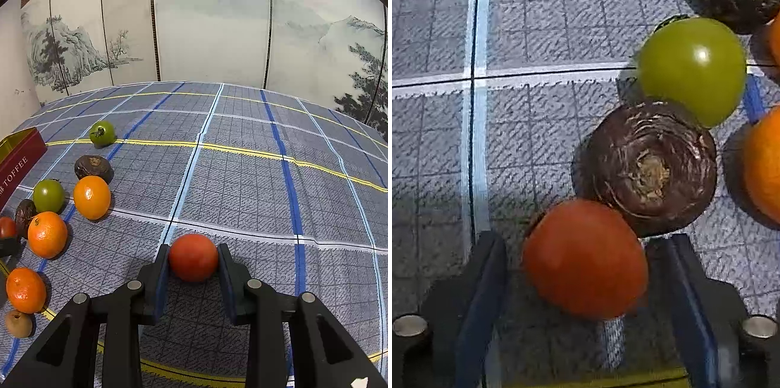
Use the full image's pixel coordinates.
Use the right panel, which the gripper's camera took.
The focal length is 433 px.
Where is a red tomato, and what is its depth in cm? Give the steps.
Position in the image: (585, 260)
Opposite edges: (560, 308), (616, 211)
Apparent size = √((616 - 560)² + (308 - 211)²) = 112 px
Actual size ≈ 2.8 cm
Distance = focal length · actual size / apparent size = 433 · 2.8 / 112 = 10.8 cm
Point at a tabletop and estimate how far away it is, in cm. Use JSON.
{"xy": [412, 20], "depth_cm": 16.8}
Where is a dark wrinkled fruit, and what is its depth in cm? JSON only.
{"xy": [652, 166], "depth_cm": 11.8}
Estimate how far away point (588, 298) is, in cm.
10.0
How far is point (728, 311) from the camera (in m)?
0.080
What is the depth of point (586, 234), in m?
0.102
